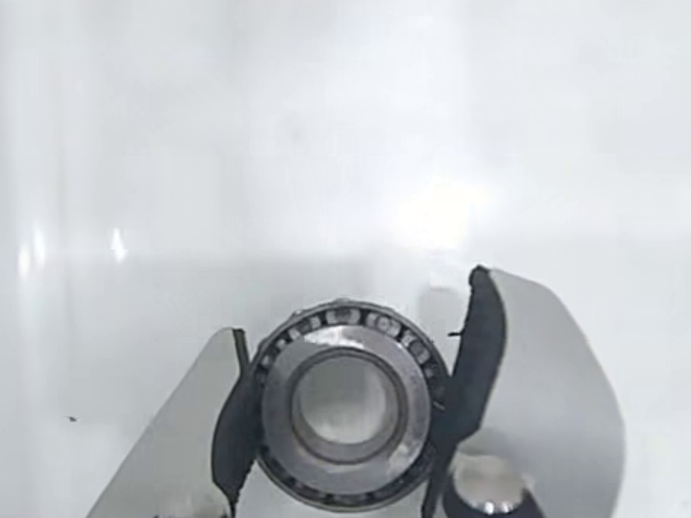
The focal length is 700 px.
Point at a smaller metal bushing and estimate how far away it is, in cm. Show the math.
Pixel: (347, 380)
Endpoints: (350, 301), (350, 508)
Size in pixels = 508 - 301 = 207 px
True size ~ 3.5 cm
Depth = focal length * true size / size in pixels = 700 * 3.5 / 207 = 11.8 cm
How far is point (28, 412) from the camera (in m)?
0.141
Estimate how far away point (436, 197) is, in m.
0.133
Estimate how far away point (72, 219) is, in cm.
13.8
